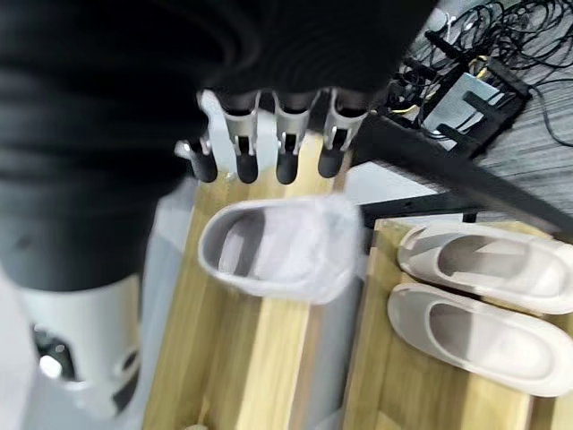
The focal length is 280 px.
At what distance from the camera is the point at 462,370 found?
0.484 metres

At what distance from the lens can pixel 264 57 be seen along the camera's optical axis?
6.1 cm

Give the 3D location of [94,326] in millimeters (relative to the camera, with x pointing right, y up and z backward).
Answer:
(-44, -24, -70)

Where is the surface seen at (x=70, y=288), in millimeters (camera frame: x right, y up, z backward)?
(-45, -13, -63)

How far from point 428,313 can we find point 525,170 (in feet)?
2.188

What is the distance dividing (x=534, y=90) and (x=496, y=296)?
819mm

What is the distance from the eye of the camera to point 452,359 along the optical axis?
17.96 inches

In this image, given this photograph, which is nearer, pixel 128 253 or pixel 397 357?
pixel 128 253

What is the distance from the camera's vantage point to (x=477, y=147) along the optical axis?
3.005ft

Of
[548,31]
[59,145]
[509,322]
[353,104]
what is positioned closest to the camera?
[59,145]

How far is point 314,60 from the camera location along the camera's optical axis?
0.064 metres

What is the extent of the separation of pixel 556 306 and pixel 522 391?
0.134 metres

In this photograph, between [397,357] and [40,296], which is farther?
[397,357]

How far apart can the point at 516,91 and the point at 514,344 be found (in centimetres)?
84.0

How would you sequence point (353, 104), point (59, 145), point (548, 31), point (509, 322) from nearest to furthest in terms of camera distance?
point (59, 145) < point (353, 104) < point (509, 322) < point (548, 31)

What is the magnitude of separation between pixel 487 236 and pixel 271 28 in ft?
1.751

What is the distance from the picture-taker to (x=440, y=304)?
48.6cm

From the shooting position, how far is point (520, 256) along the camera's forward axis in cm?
42.9

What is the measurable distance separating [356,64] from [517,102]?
1.140 m

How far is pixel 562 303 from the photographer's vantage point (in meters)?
0.384

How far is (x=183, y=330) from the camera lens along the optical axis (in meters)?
0.417

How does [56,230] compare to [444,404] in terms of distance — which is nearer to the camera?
[56,230]

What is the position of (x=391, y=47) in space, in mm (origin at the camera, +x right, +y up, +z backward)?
(27, 41, -65)
